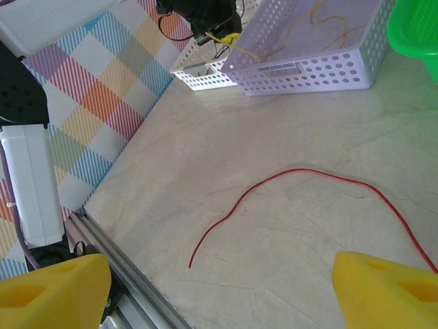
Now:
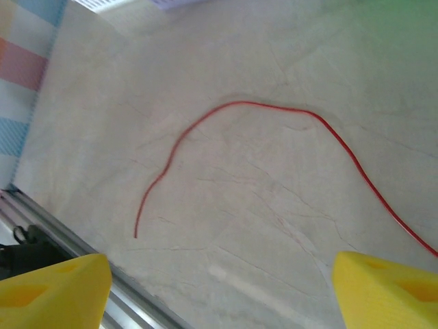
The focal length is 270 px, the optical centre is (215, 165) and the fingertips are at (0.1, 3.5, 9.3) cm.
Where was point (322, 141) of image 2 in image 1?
[377, 209]
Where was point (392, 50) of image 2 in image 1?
out of view
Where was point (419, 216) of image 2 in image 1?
out of view
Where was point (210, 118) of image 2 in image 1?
[277, 178]
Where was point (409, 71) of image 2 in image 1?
out of view
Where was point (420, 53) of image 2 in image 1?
out of view
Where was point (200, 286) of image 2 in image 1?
[242, 324]
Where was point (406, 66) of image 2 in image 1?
out of view
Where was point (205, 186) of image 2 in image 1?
[263, 233]
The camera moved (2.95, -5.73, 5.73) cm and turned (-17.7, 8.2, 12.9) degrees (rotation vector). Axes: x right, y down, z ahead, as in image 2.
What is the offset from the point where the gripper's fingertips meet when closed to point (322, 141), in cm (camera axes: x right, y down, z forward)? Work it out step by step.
Match in image 1: (377, 209)
Lens distortion: small
With the camera's turn undone = (377, 209) rotated by (17.7, -8.2, -12.9) degrees = (327, 94)
Disparity in y = 94 - 141 = -47 px
Pixels from centre = 94 - 165 = -71 px
Depth = (focal length × move down - pixels from centre × move ahead) / disparity = (270 × (-5.73) - (-71) × 5.73) / (-47) = (-1547.1 - (-406.83)) / (-47) = -1140.27 / (-47) = 24.3 cm
Right of the camera = (x - centre x) × depth / focal length = (322 - 215) × 24.3 / 270 = 9.6 cm
Down from the camera = (y - centre y) × depth / focal length = (141 - 165) × 24.3 / 270 = -2.2 cm
From the fingertips = (right, down, depth) - fingertips = (9.6, -2.2, 24.3) - (0.1, 3.5, 9.3) = (9.5, -5.7, 15.0) cm
Between the fingers? no
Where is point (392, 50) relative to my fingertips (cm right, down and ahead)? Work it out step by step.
Match in image 1: out of view, so can't triangulate
Estimated depth ≈ 22.7 cm
Right of the camera ≈ 15.1 cm
Down from the camera ≈ -9.8 cm
From the fingertips = (right, down, depth) - fingertips = (15.1, -9.8, 22.7) - (0.1, 3.5, 9.3) = (15.0, -13.3, 13.4) cm
Between the fingers? no
